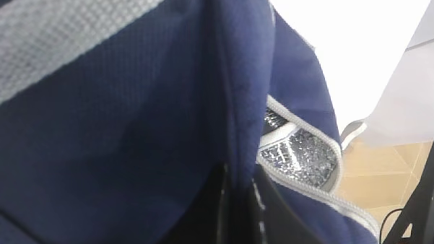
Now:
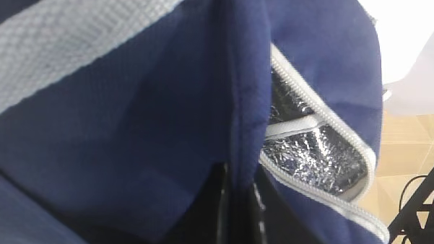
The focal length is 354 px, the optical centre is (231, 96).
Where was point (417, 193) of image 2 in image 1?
[394, 229]
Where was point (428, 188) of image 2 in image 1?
[405, 222]
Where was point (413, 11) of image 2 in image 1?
[375, 51]
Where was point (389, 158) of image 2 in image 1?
[371, 190]
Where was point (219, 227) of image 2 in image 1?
on the gripper
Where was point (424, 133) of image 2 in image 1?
[403, 163]
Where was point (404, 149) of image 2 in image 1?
[384, 179]
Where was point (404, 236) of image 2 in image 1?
out of view
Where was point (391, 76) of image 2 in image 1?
[359, 113]
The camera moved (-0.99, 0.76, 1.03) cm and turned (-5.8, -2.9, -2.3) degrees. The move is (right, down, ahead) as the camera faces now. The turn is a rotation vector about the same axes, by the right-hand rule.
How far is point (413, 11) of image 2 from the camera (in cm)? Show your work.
In image 1: (375, 51)
Lens distortion: small
With the camera's turn undone = (375, 51) rotated by (5.8, 2.9, 2.3) degrees = (402, 19)
Shift in x = 402 - 413 = -11 px
Pixels from centre = 402 - 231 = 171 px
Depth = (focal length * move right - pixels from centre * move ahead) / shift = (354 * (-0.99) - 171 * 1.03) / (-11) = (-350.46 - 176.13) / (-11) = -526.59 / (-11) = 47.9 cm
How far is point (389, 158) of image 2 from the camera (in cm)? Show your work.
In image 1: (371, 190)
Lens distortion: small
With the camera's turn undone = (371, 190) rotated by (5.8, 2.9, 2.3) degrees = (386, 160)
Shift in x = 386 - 389 = -3 px, too small to triangulate
Depth by eye ≈ 155.4 cm
